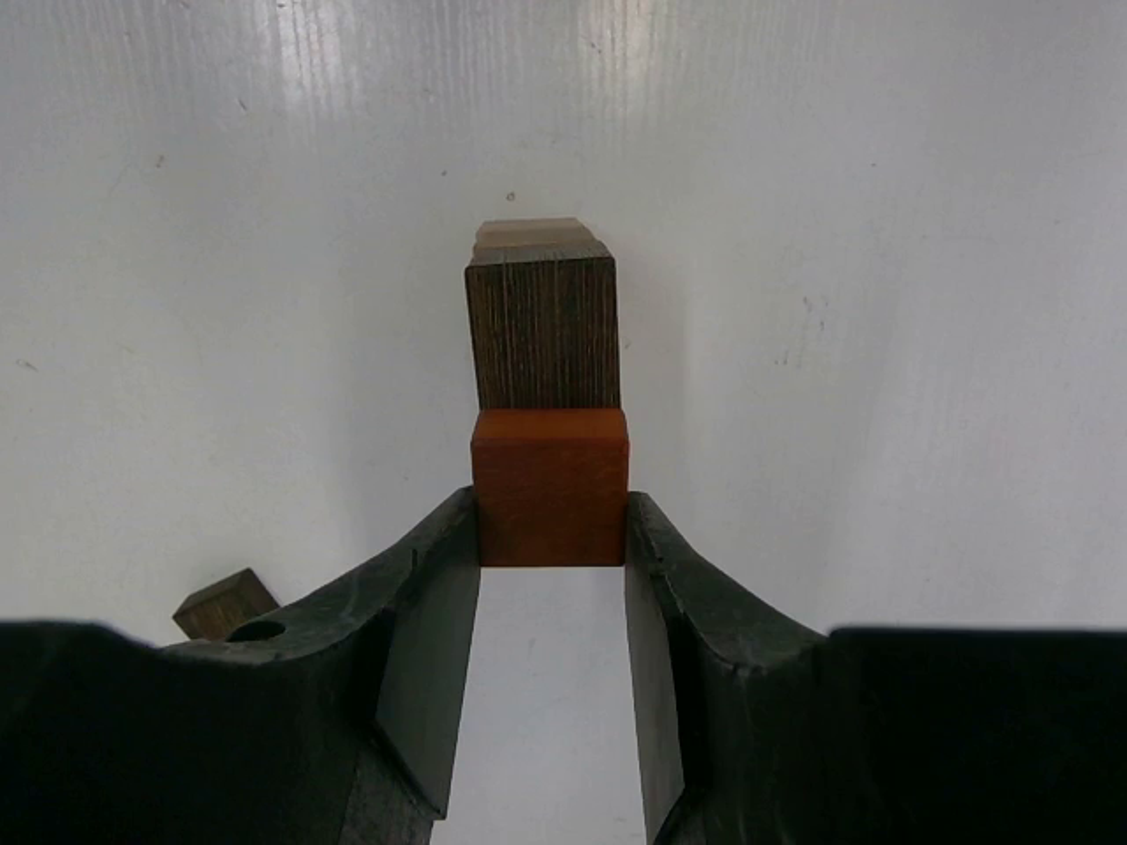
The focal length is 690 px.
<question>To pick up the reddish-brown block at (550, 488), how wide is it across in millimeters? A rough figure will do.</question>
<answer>29 mm</answer>
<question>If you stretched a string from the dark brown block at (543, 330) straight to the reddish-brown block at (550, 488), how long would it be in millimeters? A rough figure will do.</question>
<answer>31 mm</answer>
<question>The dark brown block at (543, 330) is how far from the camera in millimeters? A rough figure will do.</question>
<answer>137 mm</answer>
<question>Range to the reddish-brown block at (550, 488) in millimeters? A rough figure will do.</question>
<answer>133 mm</answer>
